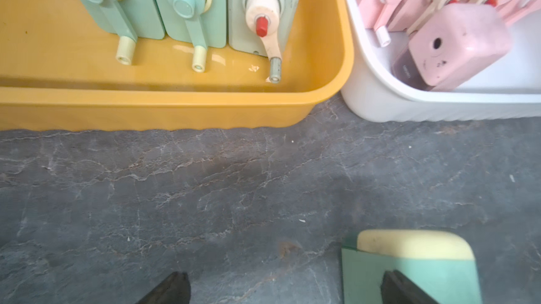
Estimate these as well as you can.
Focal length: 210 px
Does the TCP fall short of the yellow tray at 63,50 after 0.06 m along its heading? (Y/N)
Y

How far is the yellow tray at 63,50 laterally from where the fingertips are?
left: 0.192 m

In the wrist cam, what up/down offset separates the end effector's pointing axis from the yellow tray at 63,50?
up: 0.087 m

